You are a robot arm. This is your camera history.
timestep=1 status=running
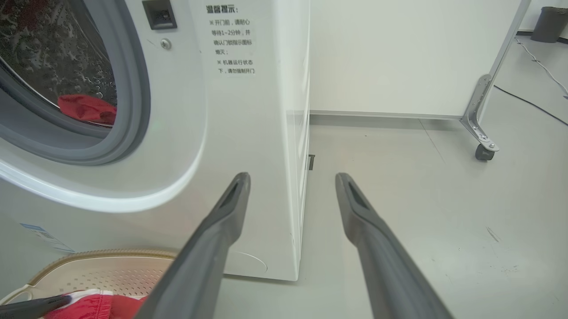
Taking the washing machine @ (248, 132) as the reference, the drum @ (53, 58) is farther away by 224 millimetres.
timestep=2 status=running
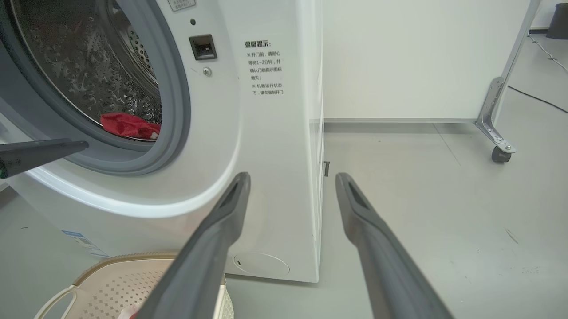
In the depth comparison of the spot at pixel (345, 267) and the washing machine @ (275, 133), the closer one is the washing machine @ (275, 133).
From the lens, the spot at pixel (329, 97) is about 804 millimetres away.
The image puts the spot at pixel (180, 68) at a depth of 220 millimetres.
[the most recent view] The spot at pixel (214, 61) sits 211 millimetres from the camera.
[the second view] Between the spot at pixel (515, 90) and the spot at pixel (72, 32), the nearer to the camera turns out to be the spot at pixel (72, 32).
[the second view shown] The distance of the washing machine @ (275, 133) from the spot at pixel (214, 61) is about 90 millimetres.
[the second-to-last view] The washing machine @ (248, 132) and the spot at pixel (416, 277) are 179 millimetres apart.
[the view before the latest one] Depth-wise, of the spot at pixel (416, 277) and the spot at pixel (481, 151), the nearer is the spot at pixel (416, 277).
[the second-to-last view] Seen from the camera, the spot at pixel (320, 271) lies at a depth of 470 millimetres.
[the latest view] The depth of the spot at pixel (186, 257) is 66 millimetres.
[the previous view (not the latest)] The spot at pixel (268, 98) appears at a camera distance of 185 millimetres.
